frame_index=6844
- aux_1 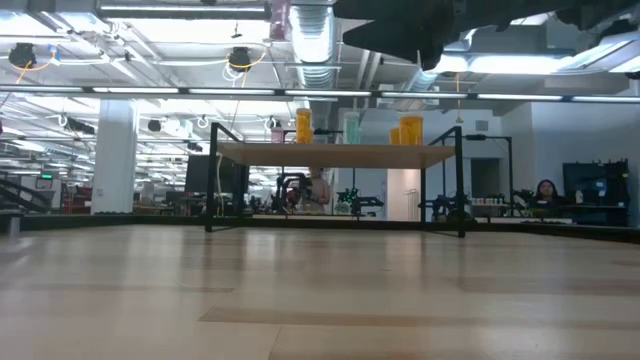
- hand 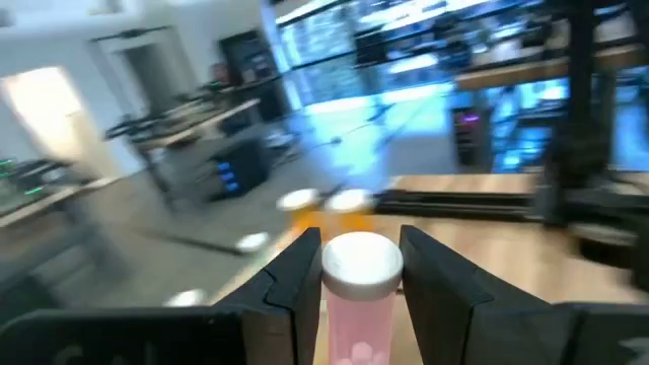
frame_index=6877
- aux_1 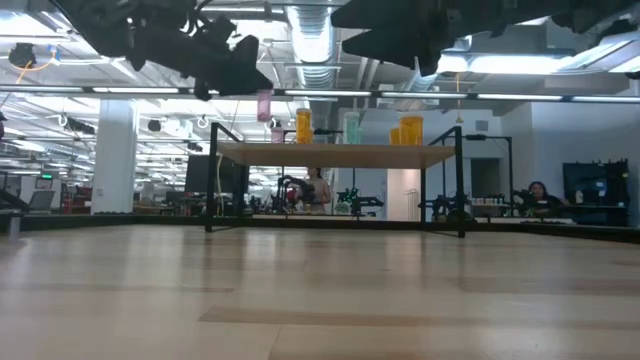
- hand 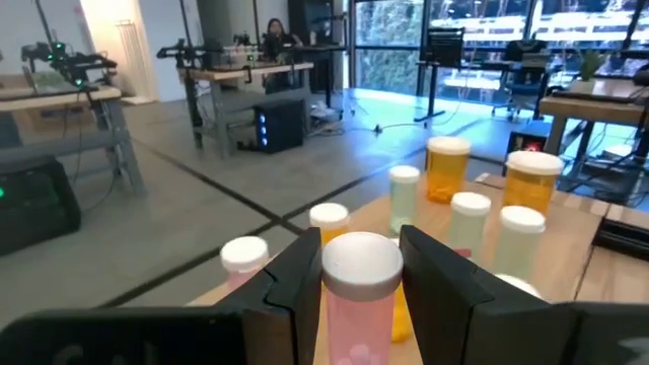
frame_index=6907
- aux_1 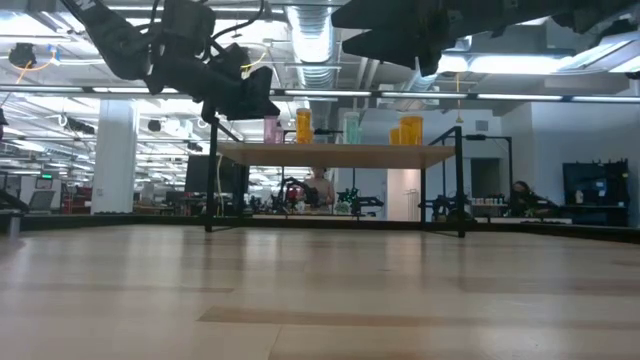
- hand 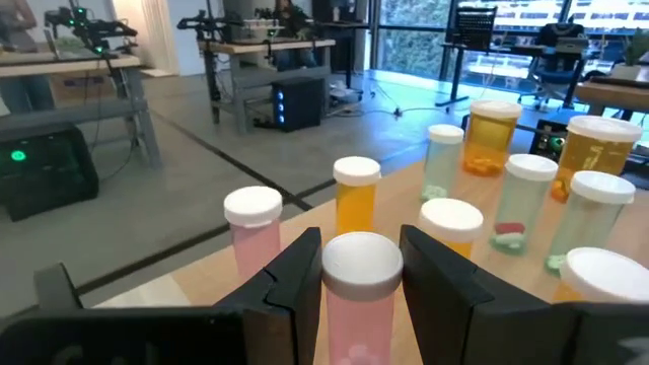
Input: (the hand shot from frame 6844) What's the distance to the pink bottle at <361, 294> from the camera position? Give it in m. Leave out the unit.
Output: 0.10
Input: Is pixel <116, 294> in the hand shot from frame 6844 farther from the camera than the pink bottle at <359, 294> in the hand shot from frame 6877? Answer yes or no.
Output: yes
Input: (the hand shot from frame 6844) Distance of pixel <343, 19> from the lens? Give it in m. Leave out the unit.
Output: 4.38
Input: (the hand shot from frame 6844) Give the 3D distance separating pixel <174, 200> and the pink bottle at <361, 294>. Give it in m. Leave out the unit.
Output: 3.76
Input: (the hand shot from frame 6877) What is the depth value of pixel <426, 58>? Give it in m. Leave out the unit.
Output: 4.03
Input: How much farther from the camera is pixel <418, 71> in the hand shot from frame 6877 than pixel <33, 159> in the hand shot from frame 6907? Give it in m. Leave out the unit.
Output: 2.71
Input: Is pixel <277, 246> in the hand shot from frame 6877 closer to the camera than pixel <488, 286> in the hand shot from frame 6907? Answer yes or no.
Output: no
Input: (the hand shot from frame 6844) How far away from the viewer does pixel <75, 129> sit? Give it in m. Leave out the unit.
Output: 3.76
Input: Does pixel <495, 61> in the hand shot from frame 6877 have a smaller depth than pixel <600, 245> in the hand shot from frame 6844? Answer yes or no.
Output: no
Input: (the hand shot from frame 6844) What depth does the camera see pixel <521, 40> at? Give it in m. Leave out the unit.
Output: 1.77
